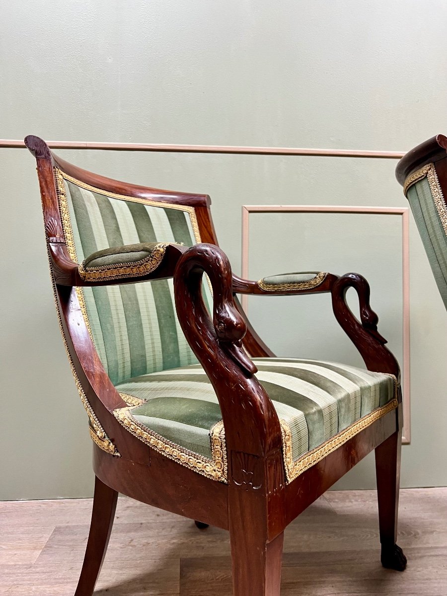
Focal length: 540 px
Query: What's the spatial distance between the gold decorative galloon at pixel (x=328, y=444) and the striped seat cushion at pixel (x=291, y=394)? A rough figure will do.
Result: Roughly 123mm
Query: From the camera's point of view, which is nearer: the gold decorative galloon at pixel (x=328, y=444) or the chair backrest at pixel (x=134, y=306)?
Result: The gold decorative galloon
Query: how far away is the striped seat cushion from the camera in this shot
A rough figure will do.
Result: Roughly 1010mm
